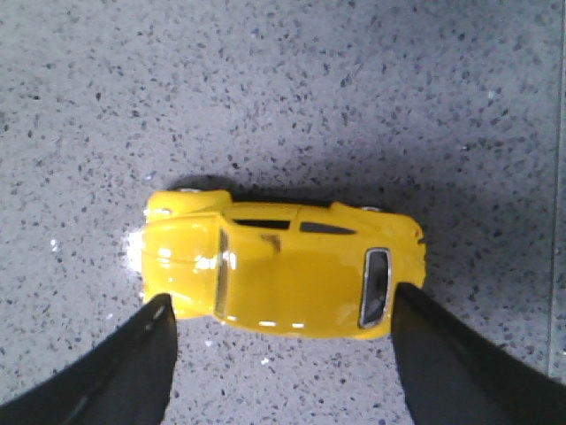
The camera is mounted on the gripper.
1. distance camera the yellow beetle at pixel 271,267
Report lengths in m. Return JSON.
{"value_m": 0.137}
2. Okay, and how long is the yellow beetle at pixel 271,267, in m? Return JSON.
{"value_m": 0.099}
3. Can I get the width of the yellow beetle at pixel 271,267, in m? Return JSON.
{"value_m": 0.045}
